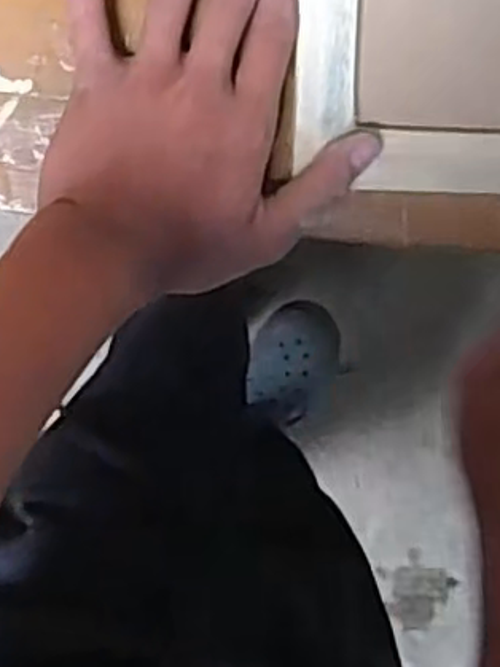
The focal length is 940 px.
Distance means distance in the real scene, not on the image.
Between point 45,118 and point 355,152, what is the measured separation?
0.447 ft

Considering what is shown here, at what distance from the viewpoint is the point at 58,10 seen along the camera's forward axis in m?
0.397

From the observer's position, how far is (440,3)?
1.308ft

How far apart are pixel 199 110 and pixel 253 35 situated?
0.135 feet

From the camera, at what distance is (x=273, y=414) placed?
1.244 m

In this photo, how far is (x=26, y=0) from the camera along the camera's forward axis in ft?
1.292

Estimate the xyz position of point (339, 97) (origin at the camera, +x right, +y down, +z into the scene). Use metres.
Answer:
(0.039, -0.102, 0.397)

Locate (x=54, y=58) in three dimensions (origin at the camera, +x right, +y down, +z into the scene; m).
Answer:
(-0.085, -0.120, 0.403)

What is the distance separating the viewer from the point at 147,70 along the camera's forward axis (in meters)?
0.378

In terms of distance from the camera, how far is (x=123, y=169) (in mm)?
389

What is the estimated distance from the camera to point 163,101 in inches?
14.65

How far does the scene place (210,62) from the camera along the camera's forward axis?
379mm

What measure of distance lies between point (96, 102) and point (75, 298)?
0.090 meters

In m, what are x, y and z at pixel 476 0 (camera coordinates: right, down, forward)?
(0.102, -0.149, 0.401)

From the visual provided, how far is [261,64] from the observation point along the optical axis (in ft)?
1.255
